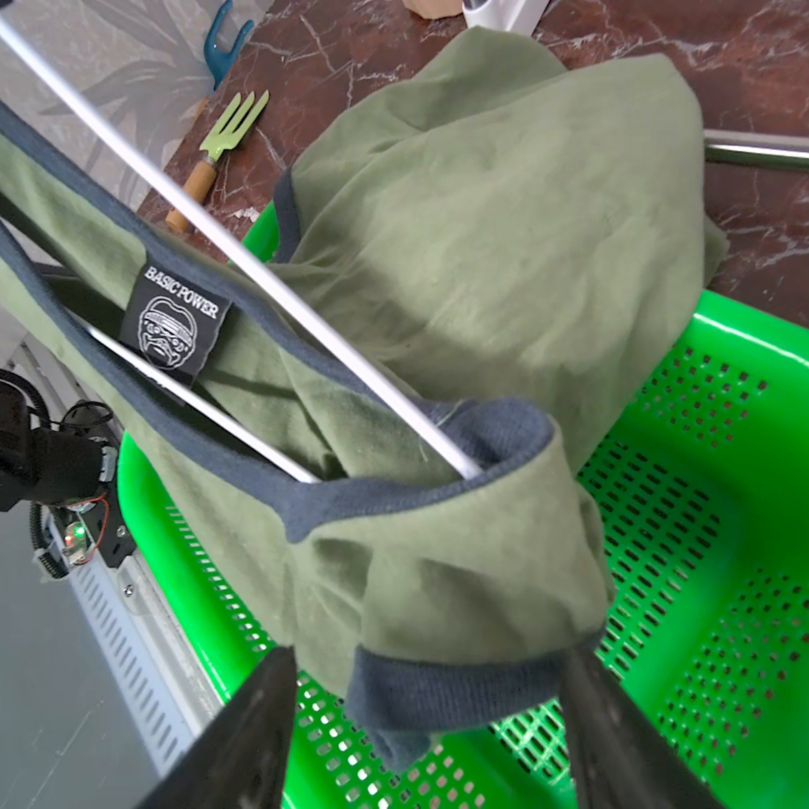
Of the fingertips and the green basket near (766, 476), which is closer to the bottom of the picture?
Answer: The fingertips.
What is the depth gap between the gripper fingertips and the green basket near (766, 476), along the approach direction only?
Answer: 0.106 m.
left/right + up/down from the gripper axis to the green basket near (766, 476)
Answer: 0.150 m to the right; 0.027 m down.
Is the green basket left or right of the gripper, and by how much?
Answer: 0.150 m to the right.
